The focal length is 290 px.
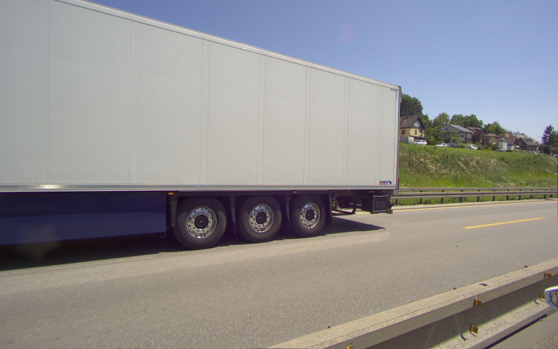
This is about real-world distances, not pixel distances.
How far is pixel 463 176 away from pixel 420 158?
528 centimetres

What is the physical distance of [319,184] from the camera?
273 inches

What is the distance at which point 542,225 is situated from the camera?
29.9 feet

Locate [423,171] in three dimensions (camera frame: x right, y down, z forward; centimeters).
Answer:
(1676, -55, 3363)

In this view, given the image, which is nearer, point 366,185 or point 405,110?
point 366,185

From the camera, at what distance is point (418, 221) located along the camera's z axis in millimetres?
9432

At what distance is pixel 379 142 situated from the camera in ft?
26.1

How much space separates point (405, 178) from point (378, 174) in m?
1.18

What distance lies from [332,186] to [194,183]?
3438 millimetres

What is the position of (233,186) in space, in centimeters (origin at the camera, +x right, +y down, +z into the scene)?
(-98, 19, 590)

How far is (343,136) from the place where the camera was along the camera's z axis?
7213 millimetres

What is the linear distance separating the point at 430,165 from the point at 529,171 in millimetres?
43387

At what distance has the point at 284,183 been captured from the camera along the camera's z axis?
21.2 feet

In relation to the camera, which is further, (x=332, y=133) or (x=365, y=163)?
(x=365, y=163)

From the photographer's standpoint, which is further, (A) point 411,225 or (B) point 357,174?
(A) point 411,225

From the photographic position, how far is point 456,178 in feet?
102

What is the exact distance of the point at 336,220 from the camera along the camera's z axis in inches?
289

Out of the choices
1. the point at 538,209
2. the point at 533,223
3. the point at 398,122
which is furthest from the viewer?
the point at 538,209

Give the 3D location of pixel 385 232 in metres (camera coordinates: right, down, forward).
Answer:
(2.70, 1.40, 7.40)

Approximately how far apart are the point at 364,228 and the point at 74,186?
6.53 metres

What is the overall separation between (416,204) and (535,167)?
2897 inches

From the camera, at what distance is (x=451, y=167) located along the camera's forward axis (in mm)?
39416

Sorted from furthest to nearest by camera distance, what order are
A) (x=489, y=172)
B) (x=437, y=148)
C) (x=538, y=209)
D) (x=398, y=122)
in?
(x=437, y=148) → (x=489, y=172) → (x=538, y=209) → (x=398, y=122)
